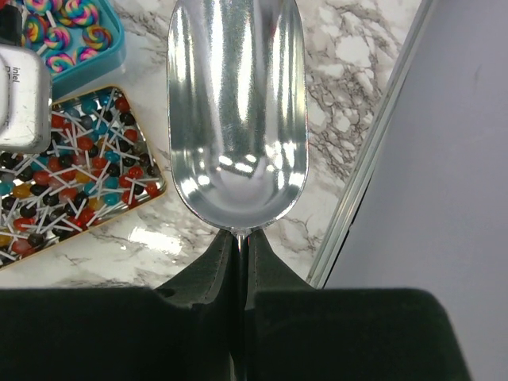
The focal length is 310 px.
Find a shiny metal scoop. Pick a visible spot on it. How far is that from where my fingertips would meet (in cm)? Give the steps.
Where the fingertips would meet: pixel (243, 233), depth ≈ 14.9 cm
Shiny metal scoop: pixel (236, 94), depth ≈ 11.9 cm
Ahead = object depth − fingertip depth = 11.9 − 14.9 = -3.0 cm
Right of the fingertips ≈ -0.1 cm
Down from the fingertips ≈ -5.7 cm
Straight-line distance = √(ahead² + right² + down²) = √((-3.0)² + (-0.1)² + (-5.7)²) = 6.4 cm
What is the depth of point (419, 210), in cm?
39.4
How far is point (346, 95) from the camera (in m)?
0.426
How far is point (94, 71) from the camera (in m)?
0.307
